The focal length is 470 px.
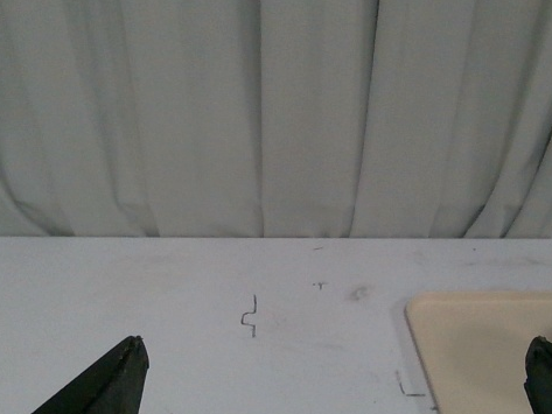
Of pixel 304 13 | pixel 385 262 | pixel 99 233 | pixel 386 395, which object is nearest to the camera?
pixel 386 395

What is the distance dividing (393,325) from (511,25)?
0.330m

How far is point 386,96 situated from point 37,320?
44.2cm

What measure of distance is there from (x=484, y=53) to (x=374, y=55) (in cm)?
11.8

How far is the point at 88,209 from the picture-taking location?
0.595m

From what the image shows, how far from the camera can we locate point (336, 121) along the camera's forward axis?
52.5 cm

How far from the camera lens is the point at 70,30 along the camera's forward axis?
47.5cm

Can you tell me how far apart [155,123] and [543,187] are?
474 mm

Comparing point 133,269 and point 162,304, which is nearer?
point 162,304

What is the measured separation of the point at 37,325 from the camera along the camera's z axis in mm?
479

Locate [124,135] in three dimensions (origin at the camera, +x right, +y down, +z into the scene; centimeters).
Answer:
(-17.4, -8.1, 54.4)

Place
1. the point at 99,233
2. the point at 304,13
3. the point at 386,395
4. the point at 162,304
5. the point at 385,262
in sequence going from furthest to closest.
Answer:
the point at 99,233
the point at 385,262
the point at 162,304
the point at 304,13
the point at 386,395

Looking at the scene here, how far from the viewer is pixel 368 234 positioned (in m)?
0.623

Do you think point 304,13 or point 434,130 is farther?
point 434,130

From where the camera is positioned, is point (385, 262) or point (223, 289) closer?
point (223, 289)

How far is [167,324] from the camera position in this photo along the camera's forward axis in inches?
18.84

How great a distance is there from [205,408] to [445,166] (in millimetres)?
384

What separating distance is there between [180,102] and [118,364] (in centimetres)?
45.6

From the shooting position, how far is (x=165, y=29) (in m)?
0.474

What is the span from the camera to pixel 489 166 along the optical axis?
0.570 metres

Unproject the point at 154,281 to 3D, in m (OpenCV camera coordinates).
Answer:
(-0.144, 0.089, 0.549)

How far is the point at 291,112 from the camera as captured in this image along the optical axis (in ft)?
1.699

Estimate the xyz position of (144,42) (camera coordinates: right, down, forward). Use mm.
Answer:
(-132, -164, 479)
